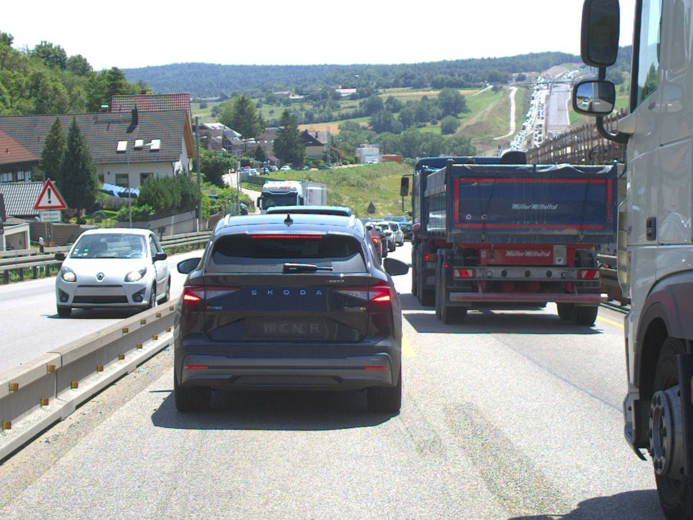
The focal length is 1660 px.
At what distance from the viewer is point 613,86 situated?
885cm

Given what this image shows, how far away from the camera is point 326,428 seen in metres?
12.6

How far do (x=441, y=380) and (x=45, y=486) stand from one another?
738 cm

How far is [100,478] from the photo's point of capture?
32.6 feet

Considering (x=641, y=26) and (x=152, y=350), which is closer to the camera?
(x=641, y=26)

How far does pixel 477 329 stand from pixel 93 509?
1613cm

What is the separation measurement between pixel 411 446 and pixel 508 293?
47.8 ft

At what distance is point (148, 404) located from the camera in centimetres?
1411

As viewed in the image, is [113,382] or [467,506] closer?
[467,506]

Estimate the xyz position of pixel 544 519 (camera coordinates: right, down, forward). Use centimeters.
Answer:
(104, 135, 872)

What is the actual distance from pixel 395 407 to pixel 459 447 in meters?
1.38

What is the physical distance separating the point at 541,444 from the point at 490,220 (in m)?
12.8

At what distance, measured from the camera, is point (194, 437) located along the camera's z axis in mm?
12020

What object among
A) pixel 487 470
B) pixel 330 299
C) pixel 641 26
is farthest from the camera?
pixel 330 299

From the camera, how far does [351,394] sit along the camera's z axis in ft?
41.4

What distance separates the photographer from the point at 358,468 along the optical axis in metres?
10.5

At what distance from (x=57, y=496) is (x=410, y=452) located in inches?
112

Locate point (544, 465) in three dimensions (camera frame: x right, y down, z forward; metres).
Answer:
(1.26, 1.30, 10.61)

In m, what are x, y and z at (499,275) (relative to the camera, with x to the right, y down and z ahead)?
(2.30, 0.23, 24.98)

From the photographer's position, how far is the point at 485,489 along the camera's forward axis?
978 centimetres

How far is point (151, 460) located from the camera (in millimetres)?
10741

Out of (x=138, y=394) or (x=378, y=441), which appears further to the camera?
(x=138, y=394)

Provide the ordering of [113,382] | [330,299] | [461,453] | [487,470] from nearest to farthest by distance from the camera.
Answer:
[487,470] < [461,453] < [330,299] < [113,382]
